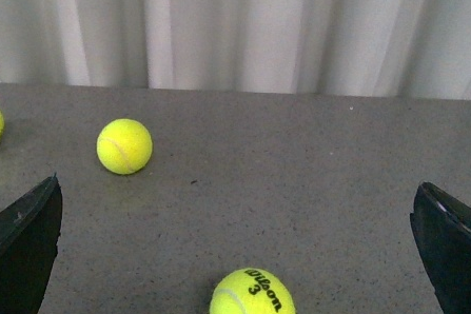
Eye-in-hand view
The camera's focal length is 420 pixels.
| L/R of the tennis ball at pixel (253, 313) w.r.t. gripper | right |
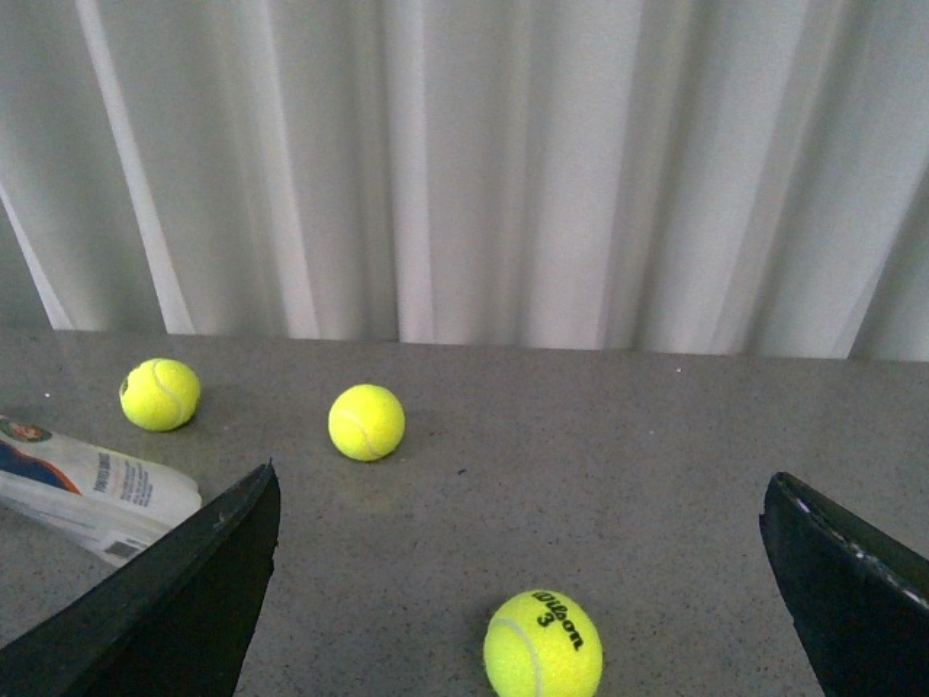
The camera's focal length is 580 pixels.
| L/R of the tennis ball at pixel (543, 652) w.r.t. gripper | right |
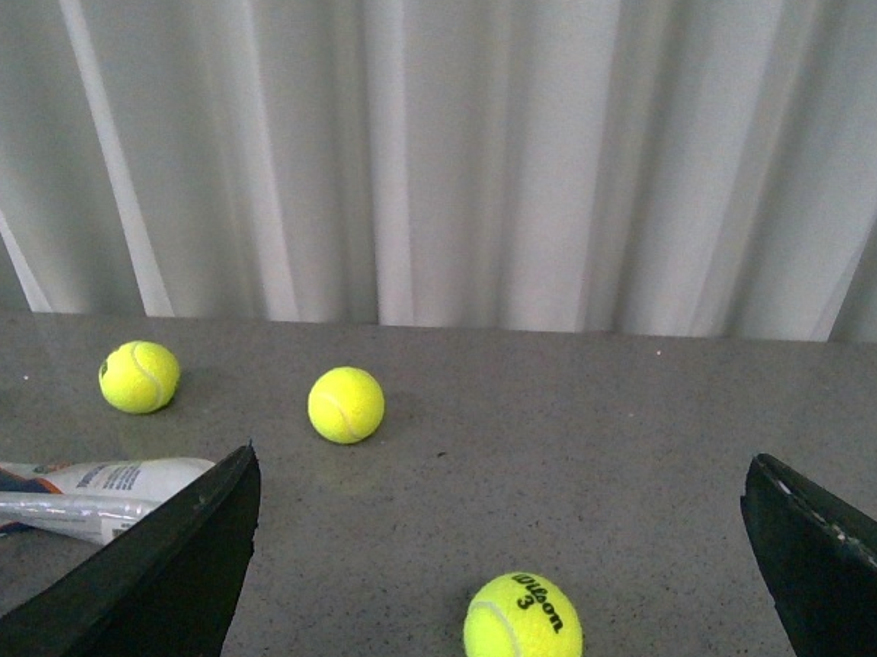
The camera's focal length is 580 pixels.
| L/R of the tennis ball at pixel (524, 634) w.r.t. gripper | right |
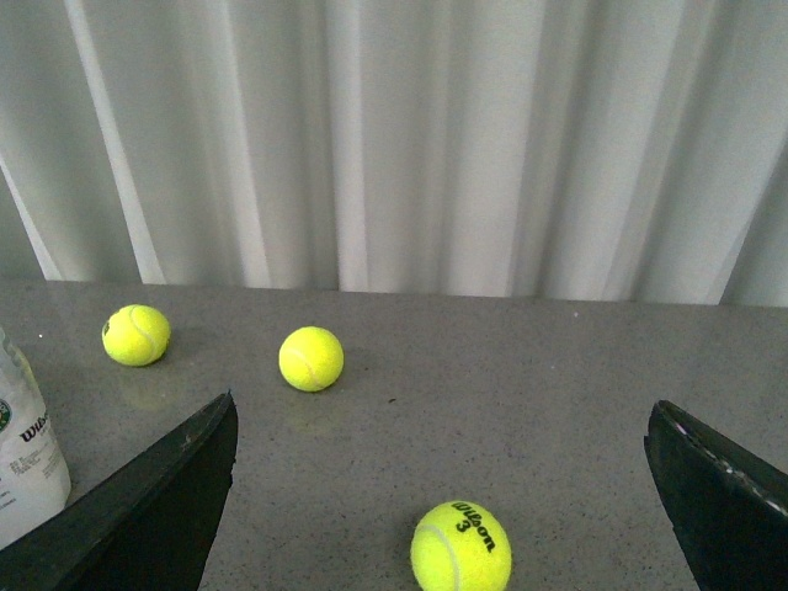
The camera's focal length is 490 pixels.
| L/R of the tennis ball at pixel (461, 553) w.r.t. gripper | right |
